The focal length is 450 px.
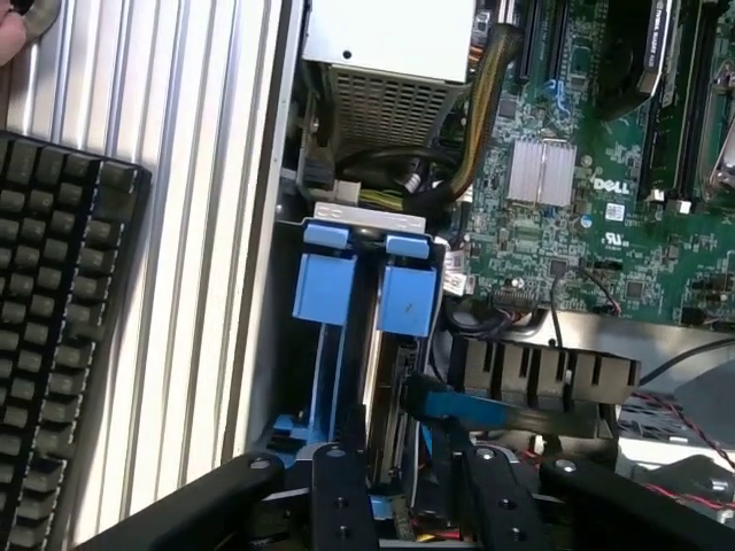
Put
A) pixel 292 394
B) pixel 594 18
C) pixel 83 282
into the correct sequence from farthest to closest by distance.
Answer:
pixel 594 18
pixel 83 282
pixel 292 394

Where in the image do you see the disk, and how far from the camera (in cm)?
[395, 395], 18.8 cm

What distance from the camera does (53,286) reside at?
0.30 metres

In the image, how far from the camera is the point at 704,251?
326 mm

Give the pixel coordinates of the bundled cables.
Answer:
(484, 125)

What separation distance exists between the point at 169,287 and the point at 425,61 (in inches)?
10.03

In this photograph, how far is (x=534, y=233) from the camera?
321mm

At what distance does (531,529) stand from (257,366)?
0.12 m

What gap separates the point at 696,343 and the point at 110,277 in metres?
0.43

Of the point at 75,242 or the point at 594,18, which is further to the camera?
the point at 594,18

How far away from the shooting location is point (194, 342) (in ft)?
1.12

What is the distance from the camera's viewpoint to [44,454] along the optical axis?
30.6cm

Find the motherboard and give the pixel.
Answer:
(552,172)

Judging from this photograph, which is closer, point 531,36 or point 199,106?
point 531,36

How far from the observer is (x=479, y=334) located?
30.8 centimetres

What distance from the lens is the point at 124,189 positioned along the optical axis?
307 millimetres

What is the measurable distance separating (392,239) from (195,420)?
0.25 metres

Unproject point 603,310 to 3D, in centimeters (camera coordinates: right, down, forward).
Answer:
(16.5, 2.1, 31.3)

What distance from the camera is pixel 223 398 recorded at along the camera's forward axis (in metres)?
0.34

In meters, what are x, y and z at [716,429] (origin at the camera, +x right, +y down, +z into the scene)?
(0.205, 0.088, 0.263)
